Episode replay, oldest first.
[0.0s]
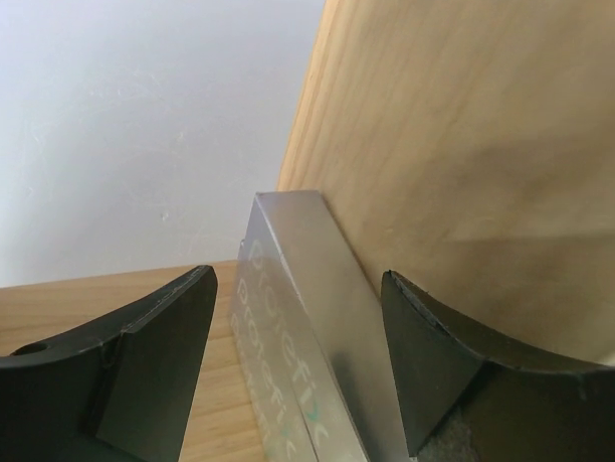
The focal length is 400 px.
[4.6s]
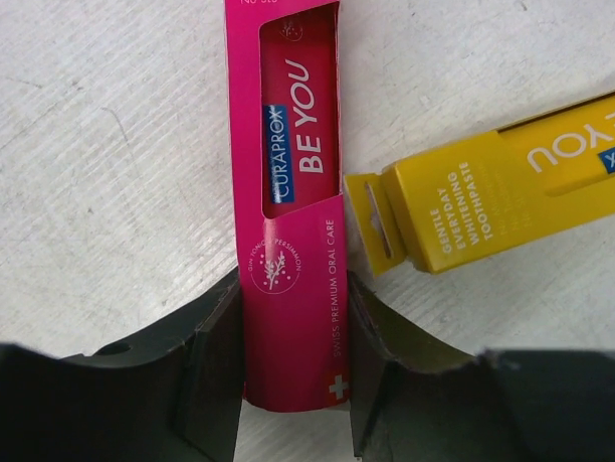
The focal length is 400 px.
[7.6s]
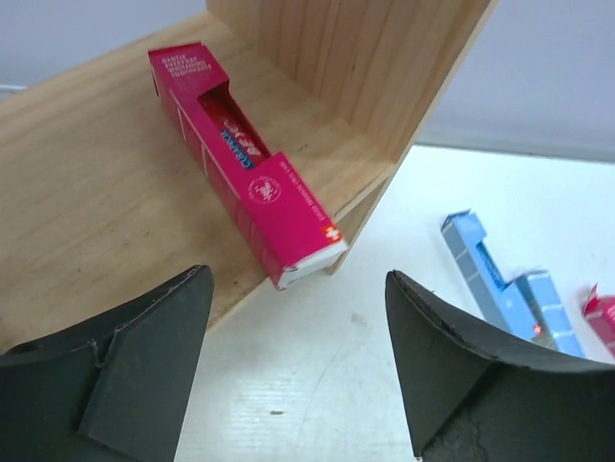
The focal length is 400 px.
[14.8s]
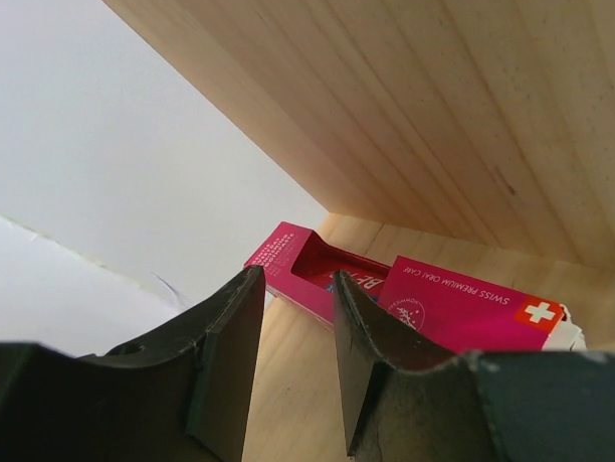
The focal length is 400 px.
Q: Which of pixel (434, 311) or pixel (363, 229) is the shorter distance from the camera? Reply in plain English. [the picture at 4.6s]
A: Comparing pixel (434, 311) with pixel (363, 229), the nearer to the camera is pixel (363, 229).
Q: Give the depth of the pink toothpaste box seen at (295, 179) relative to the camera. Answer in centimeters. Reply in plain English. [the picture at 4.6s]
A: The pink toothpaste box seen at (295, 179) sits 13 cm from the camera.
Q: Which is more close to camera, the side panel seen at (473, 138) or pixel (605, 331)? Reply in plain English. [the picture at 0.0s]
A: Measured from the camera, the closer of the side panel seen at (473, 138) and pixel (605, 331) is pixel (605, 331).
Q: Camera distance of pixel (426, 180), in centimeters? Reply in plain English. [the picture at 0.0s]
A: Pixel (426, 180) has a depth from the camera of 15 cm.
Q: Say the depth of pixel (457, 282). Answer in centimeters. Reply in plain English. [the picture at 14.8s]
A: Measured from the camera, pixel (457, 282) is 13 cm away.
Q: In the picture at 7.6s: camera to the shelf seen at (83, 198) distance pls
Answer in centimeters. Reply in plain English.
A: The distance between the lens and the shelf seen at (83, 198) is 22 cm.
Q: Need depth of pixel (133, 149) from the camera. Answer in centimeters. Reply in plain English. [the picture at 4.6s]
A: Pixel (133, 149) sits 17 cm from the camera.
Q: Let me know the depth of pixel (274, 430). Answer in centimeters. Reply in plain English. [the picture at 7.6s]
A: Seen from the camera, pixel (274, 430) lies at a depth of 38 cm.
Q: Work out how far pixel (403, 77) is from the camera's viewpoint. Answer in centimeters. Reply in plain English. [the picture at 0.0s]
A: The distance between the lens and pixel (403, 77) is 16 cm.
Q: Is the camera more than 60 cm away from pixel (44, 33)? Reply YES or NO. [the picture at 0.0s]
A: NO.
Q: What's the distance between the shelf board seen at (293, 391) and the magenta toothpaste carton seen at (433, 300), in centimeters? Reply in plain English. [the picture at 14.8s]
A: In the real scene, the shelf board seen at (293, 391) and the magenta toothpaste carton seen at (433, 300) are separated by 10 cm, point to point.
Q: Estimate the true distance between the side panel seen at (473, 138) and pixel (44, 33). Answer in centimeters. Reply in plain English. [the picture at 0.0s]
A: The estimated distance from pixel (44, 33) to the side panel seen at (473, 138) is 41 cm.
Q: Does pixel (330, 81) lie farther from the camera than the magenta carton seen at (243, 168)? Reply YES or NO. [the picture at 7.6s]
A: YES.
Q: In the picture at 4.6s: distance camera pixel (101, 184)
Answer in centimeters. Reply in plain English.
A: The picture puts pixel (101, 184) at a depth of 17 cm.
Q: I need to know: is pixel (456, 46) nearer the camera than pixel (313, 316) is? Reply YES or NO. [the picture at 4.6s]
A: NO.
